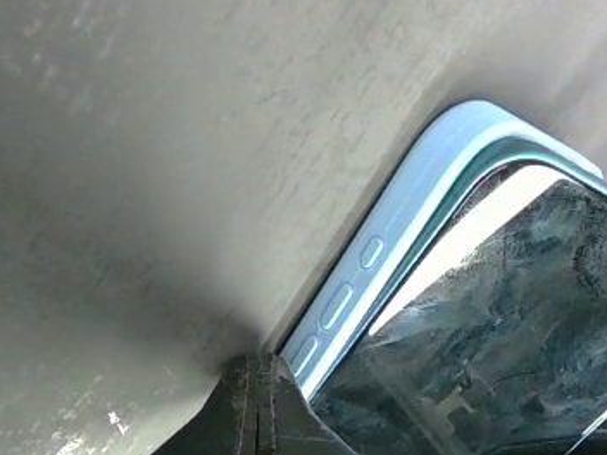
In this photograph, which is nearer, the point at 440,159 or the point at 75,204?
the point at 75,204

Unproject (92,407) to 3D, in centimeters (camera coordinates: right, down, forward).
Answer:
(-3.8, 3.3, 11.7)

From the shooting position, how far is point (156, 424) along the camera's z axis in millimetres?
135

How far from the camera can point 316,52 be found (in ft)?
0.334

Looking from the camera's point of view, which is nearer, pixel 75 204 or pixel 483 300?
pixel 75 204

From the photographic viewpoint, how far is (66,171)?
84mm

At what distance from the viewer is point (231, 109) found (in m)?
0.097

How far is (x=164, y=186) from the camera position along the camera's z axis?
3.82 inches

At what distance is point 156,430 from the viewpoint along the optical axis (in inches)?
5.39

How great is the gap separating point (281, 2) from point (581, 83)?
4.20 inches

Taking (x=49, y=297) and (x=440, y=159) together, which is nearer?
(x=49, y=297)

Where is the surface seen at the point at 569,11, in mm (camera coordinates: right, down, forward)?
(54, -44, 146)

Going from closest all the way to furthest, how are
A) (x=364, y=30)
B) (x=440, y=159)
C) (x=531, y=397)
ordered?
1. (x=364, y=30)
2. (x=440, y=159)
3. (x=531, y=397)

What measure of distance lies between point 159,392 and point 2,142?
6.8 centimetres

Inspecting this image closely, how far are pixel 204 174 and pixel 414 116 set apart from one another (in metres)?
0.048

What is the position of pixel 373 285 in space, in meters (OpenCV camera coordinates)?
(0.014, 0.012, 0.136)

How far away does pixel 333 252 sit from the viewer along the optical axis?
0.140 meters

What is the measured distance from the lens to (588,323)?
0.509ft

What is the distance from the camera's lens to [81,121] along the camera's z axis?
0.265 feet

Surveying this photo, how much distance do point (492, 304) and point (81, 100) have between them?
104 mm

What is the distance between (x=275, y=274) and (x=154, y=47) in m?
0.059

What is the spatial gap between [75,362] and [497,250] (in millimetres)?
88

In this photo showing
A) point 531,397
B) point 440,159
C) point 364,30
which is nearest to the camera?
point 364,30
